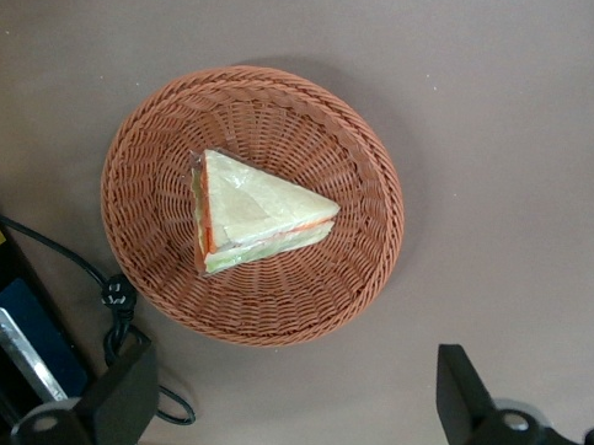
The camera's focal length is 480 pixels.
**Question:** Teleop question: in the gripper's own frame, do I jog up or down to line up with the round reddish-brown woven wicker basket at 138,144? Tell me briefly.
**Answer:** The gripper should go up.

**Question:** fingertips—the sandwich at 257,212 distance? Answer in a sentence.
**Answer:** Measured at the fingertips, my distance to the sandwich at 257,212 is 26.9 cm.

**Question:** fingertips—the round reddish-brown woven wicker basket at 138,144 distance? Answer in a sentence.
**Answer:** Measured at the fingertips, my distance to the round reddish-brown woven wicker basket at 138,144 is 35.1 cm.

